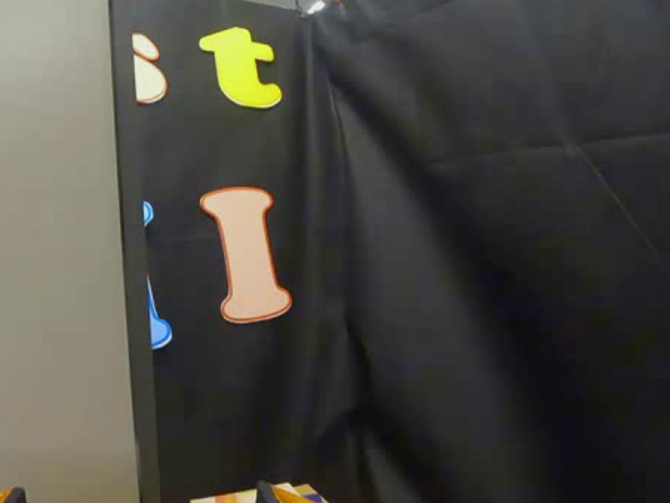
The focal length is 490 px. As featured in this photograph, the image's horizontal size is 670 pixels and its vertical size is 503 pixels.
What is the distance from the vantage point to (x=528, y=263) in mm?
812

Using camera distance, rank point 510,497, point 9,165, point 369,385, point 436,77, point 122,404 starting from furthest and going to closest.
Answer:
point 369,385
point 436,77
point 510,497
point 122,404
point 9,165

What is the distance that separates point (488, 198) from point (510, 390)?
39.3 centimetres

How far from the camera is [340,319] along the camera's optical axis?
3.690 feet

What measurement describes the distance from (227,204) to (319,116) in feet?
1.341

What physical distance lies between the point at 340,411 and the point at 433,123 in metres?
0.755

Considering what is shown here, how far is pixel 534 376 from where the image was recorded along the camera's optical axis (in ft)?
2.583

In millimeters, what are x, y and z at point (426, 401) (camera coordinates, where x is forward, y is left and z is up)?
(955, -215, -342)

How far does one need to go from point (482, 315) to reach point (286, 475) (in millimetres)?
612

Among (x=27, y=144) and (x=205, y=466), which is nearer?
(x=27, y=144)

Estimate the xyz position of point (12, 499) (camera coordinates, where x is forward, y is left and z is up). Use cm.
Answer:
(10.2, 9.3, -9.0)

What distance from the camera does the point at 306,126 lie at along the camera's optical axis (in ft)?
3.837

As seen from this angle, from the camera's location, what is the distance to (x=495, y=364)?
2.795ft

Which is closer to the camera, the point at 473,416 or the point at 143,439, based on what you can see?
the point at 143,439

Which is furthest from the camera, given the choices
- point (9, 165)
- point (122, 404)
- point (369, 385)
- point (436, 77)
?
point (369, 385)

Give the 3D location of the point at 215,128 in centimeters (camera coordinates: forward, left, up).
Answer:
(98.5, 24.4, 31.0)

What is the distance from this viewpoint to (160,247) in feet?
2.754

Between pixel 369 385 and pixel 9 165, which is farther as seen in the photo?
pixel 369 385

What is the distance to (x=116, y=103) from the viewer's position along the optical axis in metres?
0.293

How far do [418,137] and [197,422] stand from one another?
0.814 meters

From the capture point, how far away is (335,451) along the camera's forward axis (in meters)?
1.075

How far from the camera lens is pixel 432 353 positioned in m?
0.963

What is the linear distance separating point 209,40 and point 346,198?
21.63 inches
